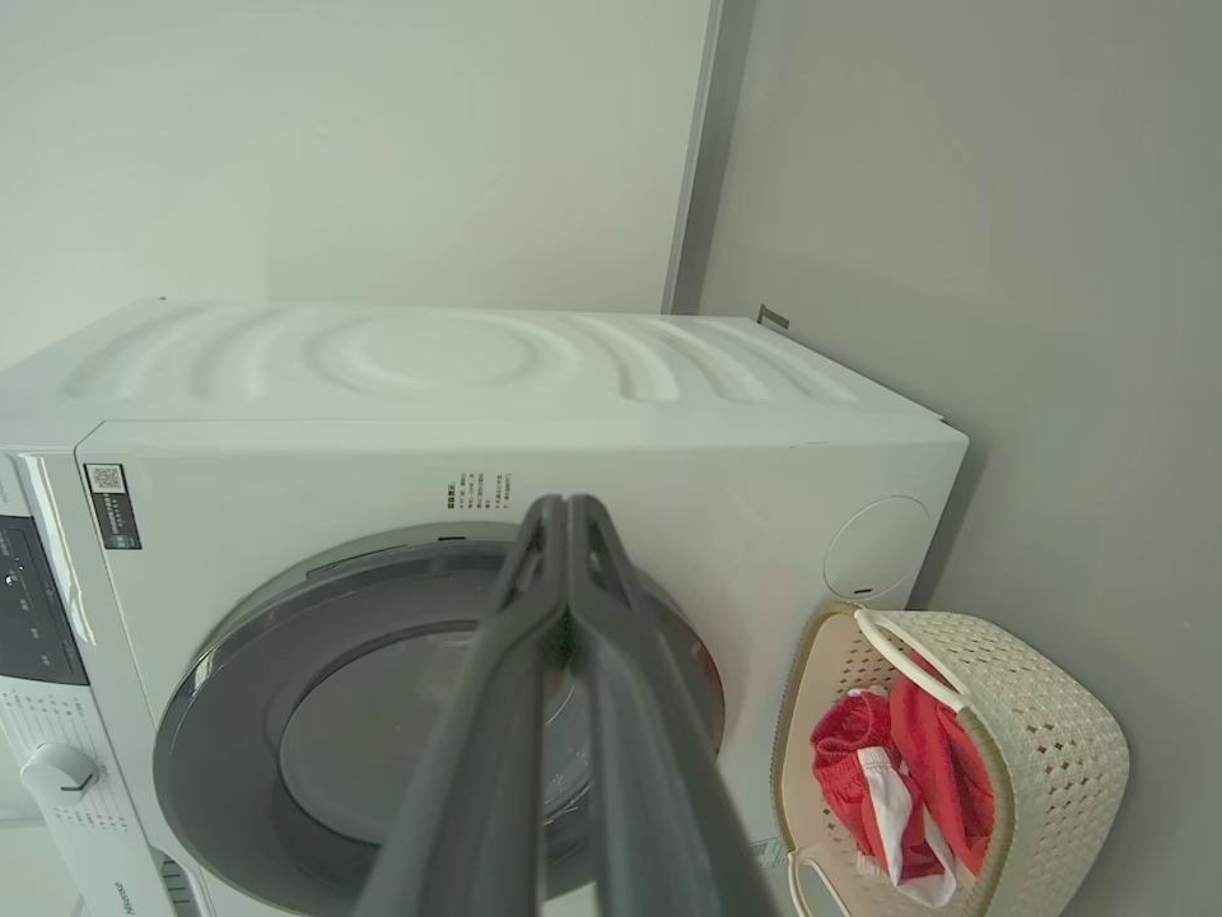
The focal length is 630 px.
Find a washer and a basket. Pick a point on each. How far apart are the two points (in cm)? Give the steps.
Washer: pixel (224, 492), depth ~ 35.2 cm
Basket: pixel (1039, 724), depth ~ 33.5 cm
Difference across the image ~ 47.0 cm
Depth difference = 35.2 - 33.5 = 1.7 cm
Distance = sqrt(difference across the image**2 + depth difference**2) = sqrt(47.0**2 + 1.7**2) = 47.0 cm
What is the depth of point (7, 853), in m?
1.00
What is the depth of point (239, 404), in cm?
39.3
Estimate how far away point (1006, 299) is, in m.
0.42
